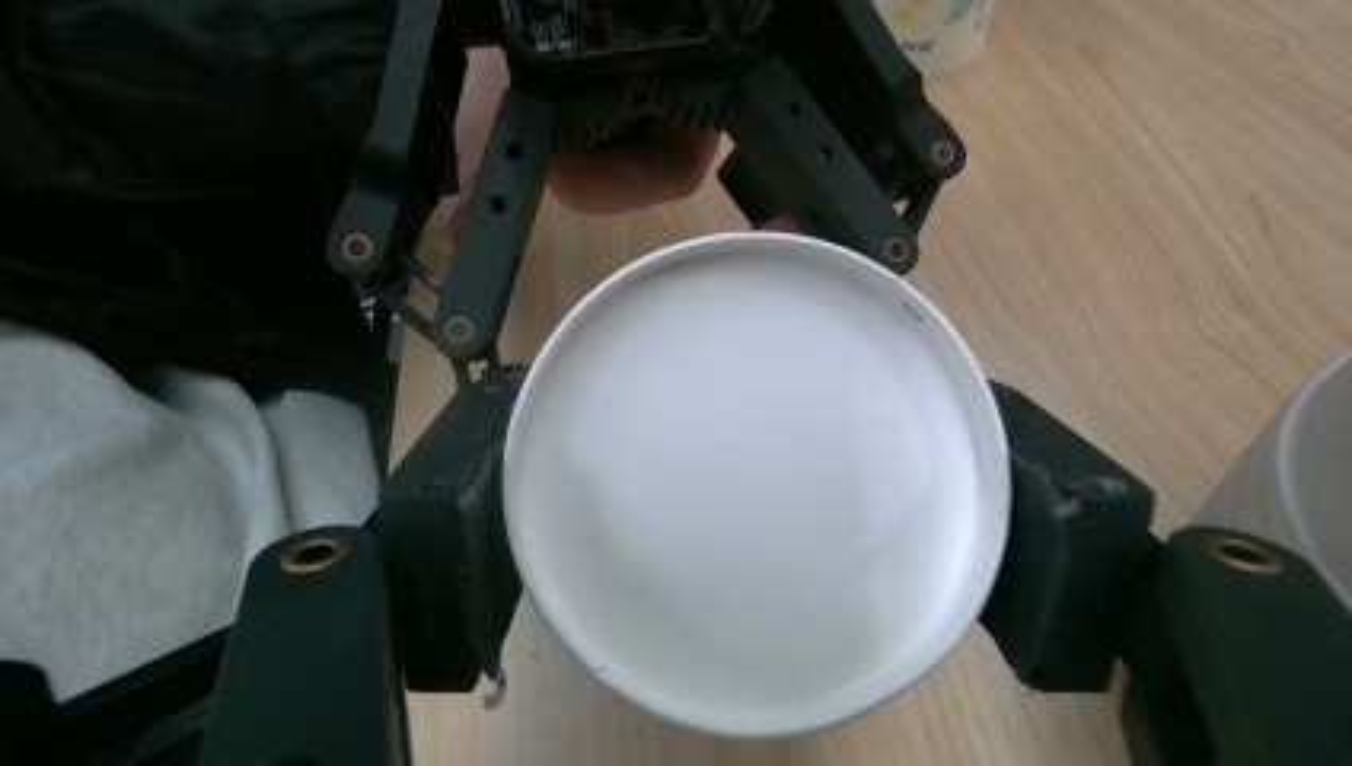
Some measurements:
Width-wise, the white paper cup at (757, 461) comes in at 5.4 cm.
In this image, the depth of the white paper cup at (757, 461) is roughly 7.8 cm.
